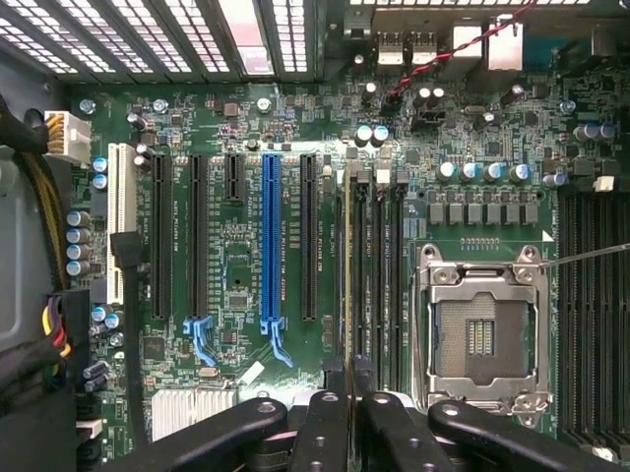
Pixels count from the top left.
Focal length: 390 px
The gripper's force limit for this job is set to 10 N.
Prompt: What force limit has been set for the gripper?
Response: The gripper's force limit is 10 N.

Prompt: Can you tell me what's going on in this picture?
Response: A black gripper is reaching over a green computer motherboard with long expansion slots, memory slots and an empty processor socket.

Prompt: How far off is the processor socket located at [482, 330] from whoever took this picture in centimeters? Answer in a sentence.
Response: It's 22 cm away.

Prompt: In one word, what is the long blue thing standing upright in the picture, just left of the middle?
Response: Slot

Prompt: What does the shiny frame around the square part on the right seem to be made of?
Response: Silvery metal

